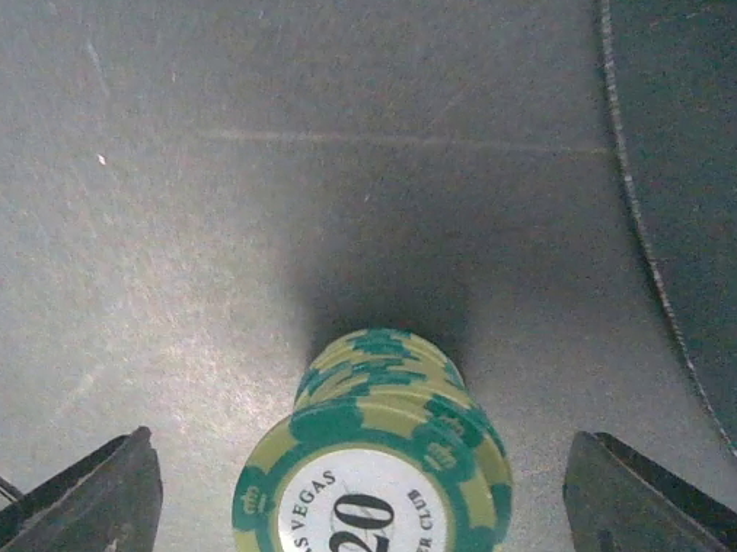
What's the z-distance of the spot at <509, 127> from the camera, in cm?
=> 12.9cm.
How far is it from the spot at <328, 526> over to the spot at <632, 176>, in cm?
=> 9.8cm.
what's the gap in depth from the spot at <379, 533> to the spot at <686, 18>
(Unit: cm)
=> 3.8cm.
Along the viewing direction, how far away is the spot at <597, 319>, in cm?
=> 13.6cm.
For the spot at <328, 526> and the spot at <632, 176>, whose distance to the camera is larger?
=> The spot at <632, 176>.
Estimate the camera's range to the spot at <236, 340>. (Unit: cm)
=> 14.1cm.
